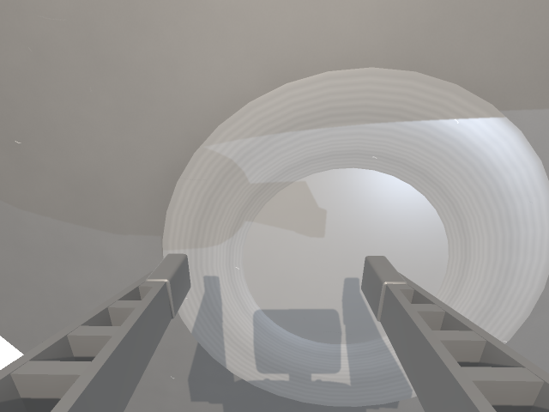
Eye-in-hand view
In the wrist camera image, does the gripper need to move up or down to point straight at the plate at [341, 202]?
up
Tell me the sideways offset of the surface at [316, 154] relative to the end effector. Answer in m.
right by 0.022 m
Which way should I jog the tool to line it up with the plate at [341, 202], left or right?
right
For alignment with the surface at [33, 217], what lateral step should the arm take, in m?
left by 0.172 m
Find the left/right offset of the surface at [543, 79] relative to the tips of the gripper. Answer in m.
right by 0.138 m
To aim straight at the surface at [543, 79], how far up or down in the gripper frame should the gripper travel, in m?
up by 0.088 m
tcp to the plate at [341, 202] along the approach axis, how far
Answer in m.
0.045 m
